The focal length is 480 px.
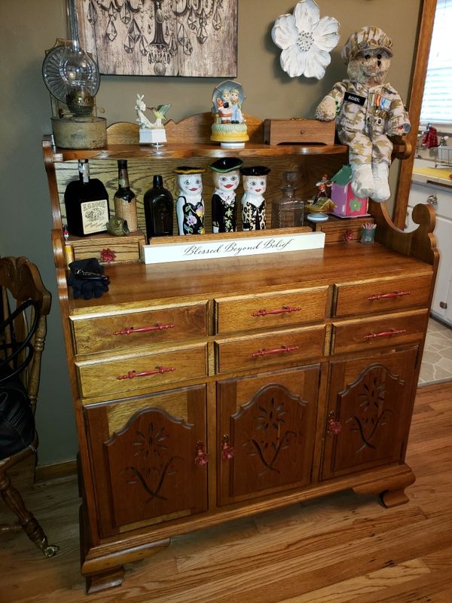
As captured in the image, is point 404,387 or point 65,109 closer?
point 65,109

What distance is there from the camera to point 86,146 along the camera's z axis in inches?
57.1

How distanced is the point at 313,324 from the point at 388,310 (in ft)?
0.96

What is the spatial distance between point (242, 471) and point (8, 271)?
109cm

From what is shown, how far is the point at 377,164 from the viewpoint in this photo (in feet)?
5.92

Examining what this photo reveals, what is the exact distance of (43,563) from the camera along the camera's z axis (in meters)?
1.75

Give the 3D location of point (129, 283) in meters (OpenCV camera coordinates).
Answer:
(-0.29, -0.05, 1.48)

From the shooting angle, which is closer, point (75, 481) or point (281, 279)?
point (281, 279)

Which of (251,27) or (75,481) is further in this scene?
(75,481)

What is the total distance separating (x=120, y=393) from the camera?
146cm

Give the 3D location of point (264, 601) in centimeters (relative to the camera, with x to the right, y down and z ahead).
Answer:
(13, 101, 162)

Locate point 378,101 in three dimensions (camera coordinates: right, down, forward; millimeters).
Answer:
(562, -737, 1782)

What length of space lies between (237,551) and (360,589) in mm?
446

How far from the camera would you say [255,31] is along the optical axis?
1.71 metres

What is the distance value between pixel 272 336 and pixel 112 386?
1.71 ft

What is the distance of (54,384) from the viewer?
203cm

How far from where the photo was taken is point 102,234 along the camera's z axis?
1608mm

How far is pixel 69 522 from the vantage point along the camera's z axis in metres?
1.92

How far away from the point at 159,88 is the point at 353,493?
1779 mm

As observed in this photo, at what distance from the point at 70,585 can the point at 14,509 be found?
33 centimetres

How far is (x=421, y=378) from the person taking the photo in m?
2.87
